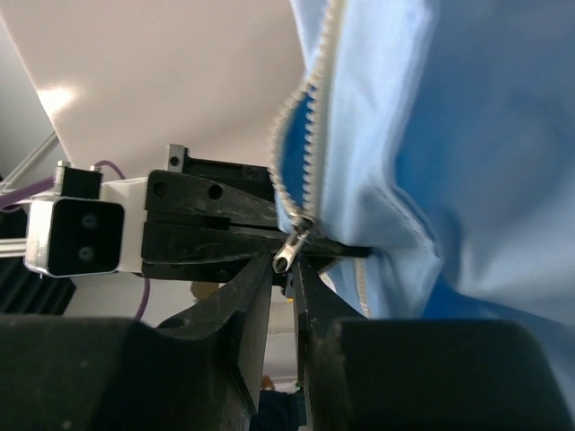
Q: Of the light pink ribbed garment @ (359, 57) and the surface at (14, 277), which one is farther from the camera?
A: not found
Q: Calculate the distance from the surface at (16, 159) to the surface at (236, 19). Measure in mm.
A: 2496
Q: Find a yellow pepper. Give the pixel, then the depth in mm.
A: not in frame
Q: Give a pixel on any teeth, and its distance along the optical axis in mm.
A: (311, 136), 133 millimeters
